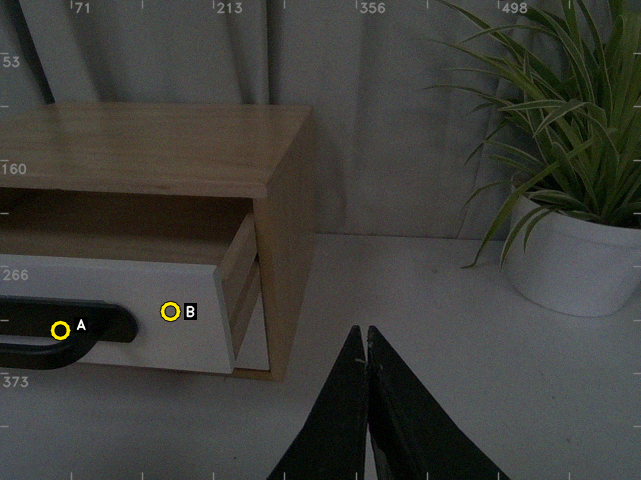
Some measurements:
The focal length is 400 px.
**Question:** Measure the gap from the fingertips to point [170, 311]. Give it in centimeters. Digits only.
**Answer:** 15.9

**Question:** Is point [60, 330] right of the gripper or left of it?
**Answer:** left

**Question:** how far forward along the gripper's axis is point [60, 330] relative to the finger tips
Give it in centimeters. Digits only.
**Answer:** 10.2

